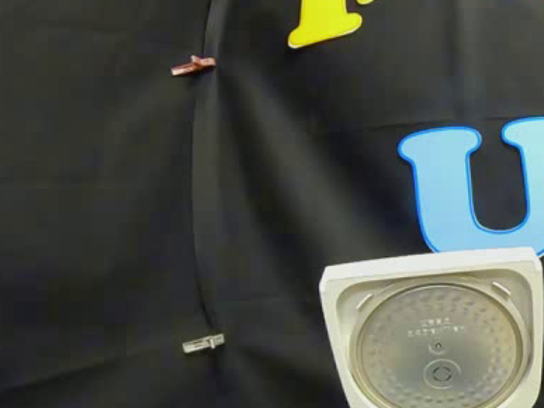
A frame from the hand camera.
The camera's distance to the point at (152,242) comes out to 98.8cm.
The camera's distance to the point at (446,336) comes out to 43.0cm.
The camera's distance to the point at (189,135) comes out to 110.3cm.
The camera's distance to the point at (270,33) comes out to 104.2cm.
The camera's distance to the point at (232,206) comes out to 105.4cm.
